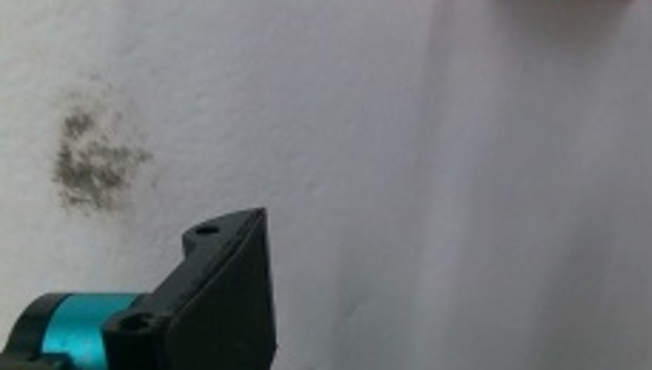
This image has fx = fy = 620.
Along the viewing direction, how far away is pixel (280, 21) in centimetres? Digits only.
13.6
Pixel (15, 155) — depth in centimetres? Digits only.
15.5
How far off is pixel (437, 300) from whoever took this picture in centimetres? Digits only.
14.1
Give the depth of pixel (126, 64) relative to the camera. Answer in centimetres. Digits only.
14.5
Looking at this photo, what's the depth of pixel (158, 229) in centimetres? Digits only.
15.2
Tell me the distance from the viewpoint to pixel (476, 357). Answer in centimetres. Digits only.
14.2
How far does pixel (15, 29) lie from the point of view of this shot in centimetres? Digits only.
14.8
